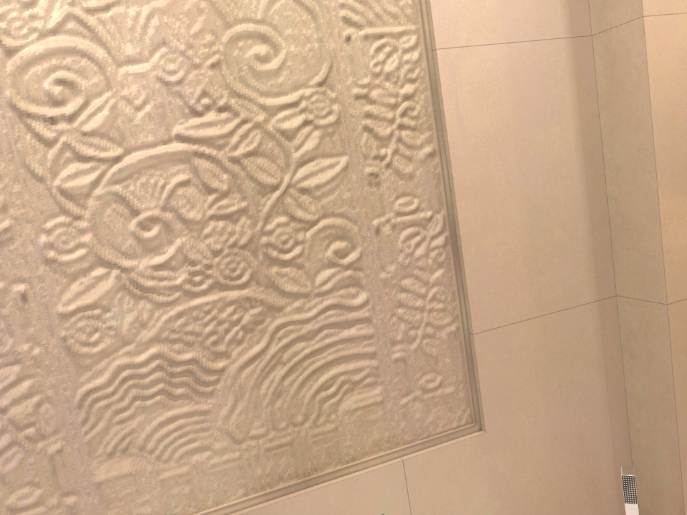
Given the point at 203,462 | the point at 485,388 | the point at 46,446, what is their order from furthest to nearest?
1. the point at 485,388
2. the point at 203,462
3. the point at 46,446

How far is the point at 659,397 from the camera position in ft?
4.71

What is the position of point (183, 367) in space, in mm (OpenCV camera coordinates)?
(-316, 217, 1176)

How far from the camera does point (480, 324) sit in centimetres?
137

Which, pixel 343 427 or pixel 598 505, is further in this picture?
pixel 598 505

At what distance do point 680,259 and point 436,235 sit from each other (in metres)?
0.57

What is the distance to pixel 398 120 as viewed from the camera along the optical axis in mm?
1293

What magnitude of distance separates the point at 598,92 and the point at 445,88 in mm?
416

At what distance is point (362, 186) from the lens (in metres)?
1.28

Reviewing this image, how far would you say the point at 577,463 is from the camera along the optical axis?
59.1 inches

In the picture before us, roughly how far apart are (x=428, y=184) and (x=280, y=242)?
1.19 feet

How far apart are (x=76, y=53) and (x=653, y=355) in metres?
1.41

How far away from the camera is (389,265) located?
51.7 inches

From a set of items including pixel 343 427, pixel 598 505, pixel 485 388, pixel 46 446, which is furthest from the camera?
pixel 598 505

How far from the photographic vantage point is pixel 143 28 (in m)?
1.10

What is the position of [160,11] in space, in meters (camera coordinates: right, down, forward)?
(-0.34, -0.46, 1.11)

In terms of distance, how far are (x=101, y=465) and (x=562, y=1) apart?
1412 mm

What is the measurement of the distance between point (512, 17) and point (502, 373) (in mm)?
816

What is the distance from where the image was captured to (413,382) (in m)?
1.36

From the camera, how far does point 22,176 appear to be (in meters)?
1.06

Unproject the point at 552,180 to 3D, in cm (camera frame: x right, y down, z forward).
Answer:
(50, -18, 141)

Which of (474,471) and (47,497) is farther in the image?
(474,471)

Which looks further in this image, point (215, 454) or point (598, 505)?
point (598, 505)
